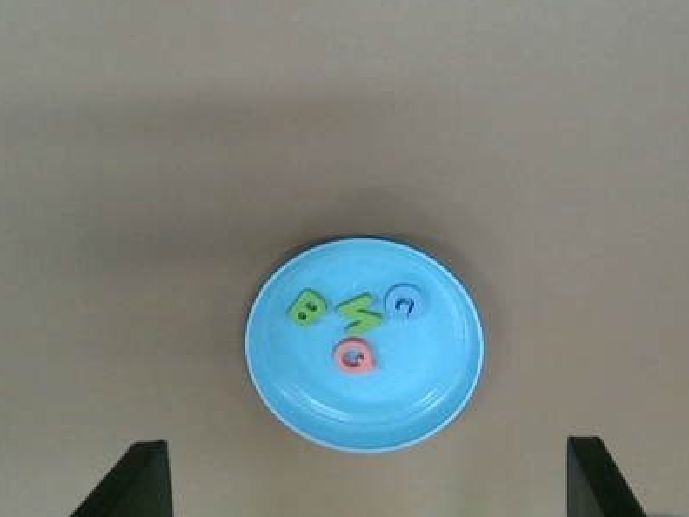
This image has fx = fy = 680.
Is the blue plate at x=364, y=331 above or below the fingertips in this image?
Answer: In the image, the blue plate at x=364, y=331 is above the fingertips.
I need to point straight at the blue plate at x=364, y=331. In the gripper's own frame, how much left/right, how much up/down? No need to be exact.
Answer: The sideways and vertical offset from the gripper's axis to the blue plate at x=364, y=331 is 26 millimeters to the left and 94 millimeters down.
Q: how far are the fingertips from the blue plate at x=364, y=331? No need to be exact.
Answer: The straight-line distance between the gripper tips and the blue plate is 410 millimeters.
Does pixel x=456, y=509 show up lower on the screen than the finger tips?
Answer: Yes.
